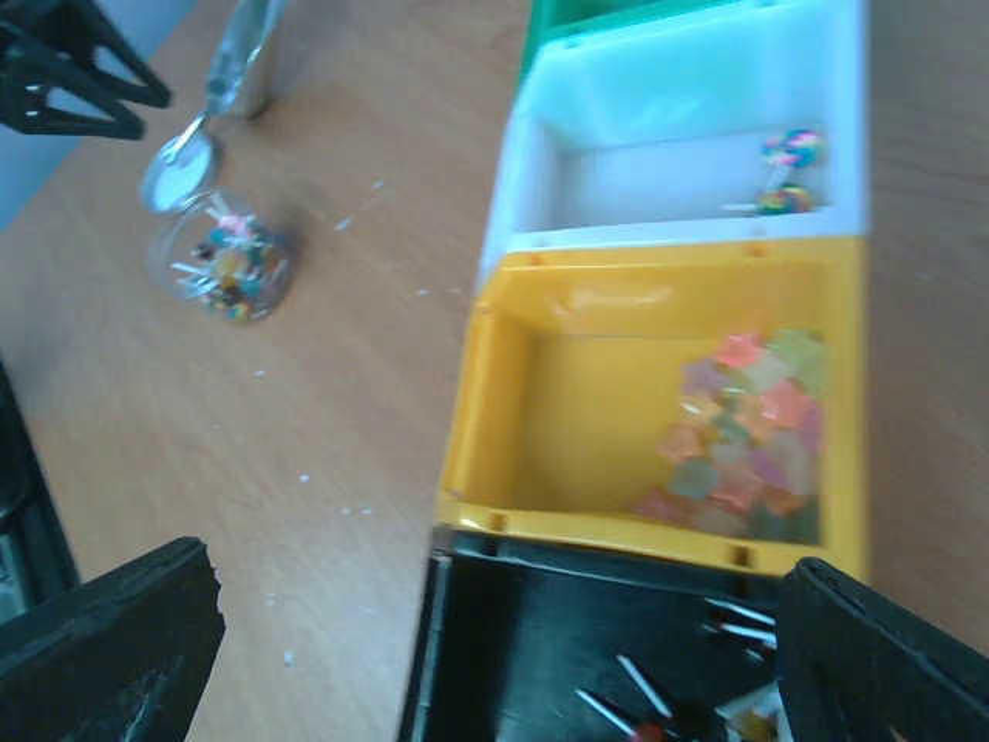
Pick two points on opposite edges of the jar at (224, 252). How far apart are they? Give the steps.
Physical size ≈ 7.8 cm
Endpoints: (200, 304), (246, 206)
Size in the image = √((246 − 200)² + (304 − 206)²) = 108 px
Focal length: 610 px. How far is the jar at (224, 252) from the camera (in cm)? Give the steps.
Depth = focal length × physical size / size in the image = 610 × 7.8 / 108 = 44.1 cm
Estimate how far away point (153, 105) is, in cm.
45.5
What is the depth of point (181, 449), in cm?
44.0
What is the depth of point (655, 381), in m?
0.30
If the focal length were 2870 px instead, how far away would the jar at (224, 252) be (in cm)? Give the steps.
Depth = focal length × physical size / size in the image = 2870 × 7.8 / 108 = 207.3 cm
